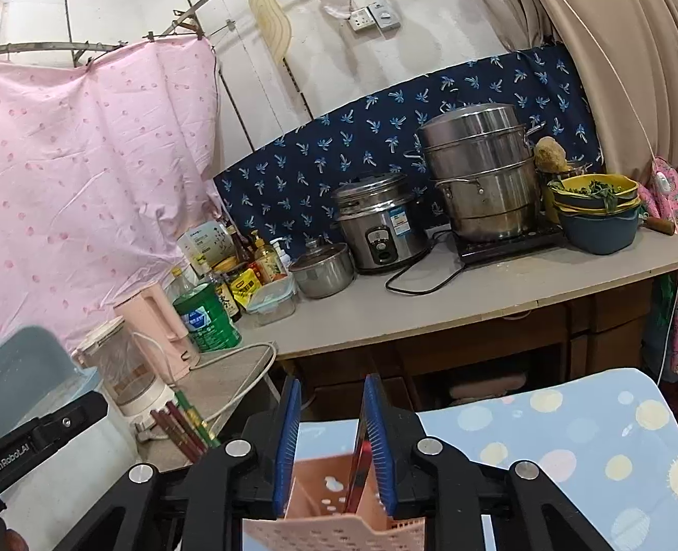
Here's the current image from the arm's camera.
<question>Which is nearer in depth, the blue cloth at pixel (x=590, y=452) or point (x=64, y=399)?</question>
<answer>The blue cloth at pixel (x=590, y=452)</answer>
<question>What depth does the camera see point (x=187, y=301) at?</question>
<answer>0.762 m</answer>
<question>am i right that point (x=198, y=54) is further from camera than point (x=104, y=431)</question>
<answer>Yes</answer>
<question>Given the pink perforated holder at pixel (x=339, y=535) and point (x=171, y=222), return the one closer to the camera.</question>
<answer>The pink perforated holder at pixel (x=339, y=535)</answer>
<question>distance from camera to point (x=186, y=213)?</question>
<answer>1.108 m</answer>
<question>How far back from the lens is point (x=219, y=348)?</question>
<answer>0.805 m</answer>
